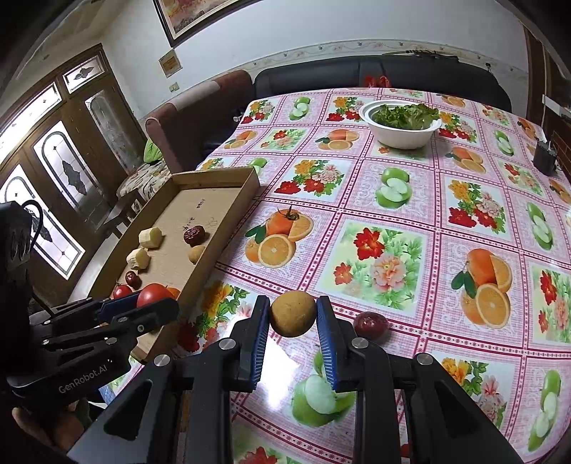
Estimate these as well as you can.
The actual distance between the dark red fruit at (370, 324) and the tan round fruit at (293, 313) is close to 7.7 cm.
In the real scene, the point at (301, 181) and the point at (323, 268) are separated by 15.9 cm, point to point.
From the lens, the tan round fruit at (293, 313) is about 10.8 cm away.
